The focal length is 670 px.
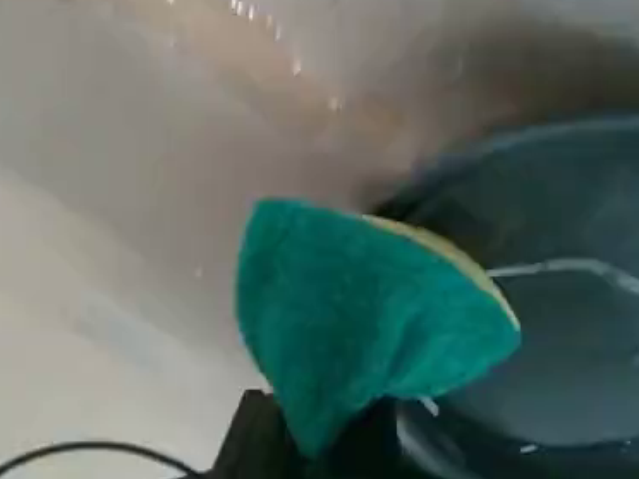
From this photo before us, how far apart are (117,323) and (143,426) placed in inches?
1.93

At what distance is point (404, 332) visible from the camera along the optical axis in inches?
5.20

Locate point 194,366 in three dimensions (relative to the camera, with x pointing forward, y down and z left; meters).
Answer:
(0.244, 0.046, 0.044)

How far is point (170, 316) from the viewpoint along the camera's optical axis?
236mm

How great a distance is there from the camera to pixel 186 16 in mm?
182

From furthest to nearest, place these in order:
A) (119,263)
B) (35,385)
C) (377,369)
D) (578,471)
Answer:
(35,385) → (119,263) → (578,471) → (377,369)

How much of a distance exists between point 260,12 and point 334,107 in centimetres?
3.2

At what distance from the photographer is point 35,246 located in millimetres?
239

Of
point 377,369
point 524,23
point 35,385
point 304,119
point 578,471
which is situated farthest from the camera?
point 35,385

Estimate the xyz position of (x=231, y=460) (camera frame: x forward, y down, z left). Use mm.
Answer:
(118, 39, 15)

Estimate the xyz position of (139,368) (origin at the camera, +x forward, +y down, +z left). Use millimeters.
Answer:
(253, 48, 66)

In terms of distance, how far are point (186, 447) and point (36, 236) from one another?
0.099 metres

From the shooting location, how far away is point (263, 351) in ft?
0.437

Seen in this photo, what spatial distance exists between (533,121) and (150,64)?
10.9cm

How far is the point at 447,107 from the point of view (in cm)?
17.2

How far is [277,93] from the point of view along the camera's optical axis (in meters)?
0.185

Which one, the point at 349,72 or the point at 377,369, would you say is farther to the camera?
the point at 349,72

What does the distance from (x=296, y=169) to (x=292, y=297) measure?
0.225 feet

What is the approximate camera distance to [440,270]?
135 millimetres

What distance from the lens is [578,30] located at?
153mm

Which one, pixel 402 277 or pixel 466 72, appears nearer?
pixel 402 277

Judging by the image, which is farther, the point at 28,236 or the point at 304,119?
the point at 28,236

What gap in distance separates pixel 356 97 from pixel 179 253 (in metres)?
0.083
